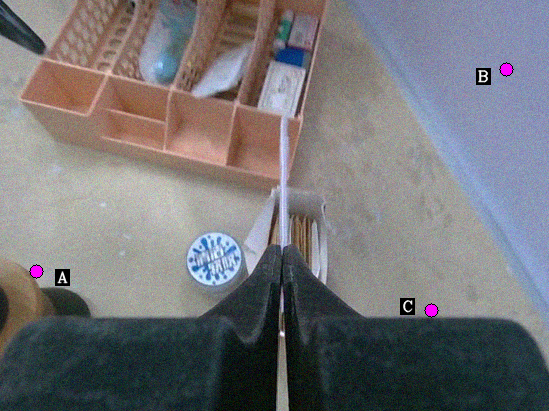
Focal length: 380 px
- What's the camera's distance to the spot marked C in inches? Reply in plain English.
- 18.6 inches, roughly.
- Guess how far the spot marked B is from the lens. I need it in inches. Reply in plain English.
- I'd estimate 17.9 inches.
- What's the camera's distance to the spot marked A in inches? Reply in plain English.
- Roughly 17.9 inches from the viewpoint.
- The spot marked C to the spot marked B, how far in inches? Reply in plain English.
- Looks like 12.5 inches.
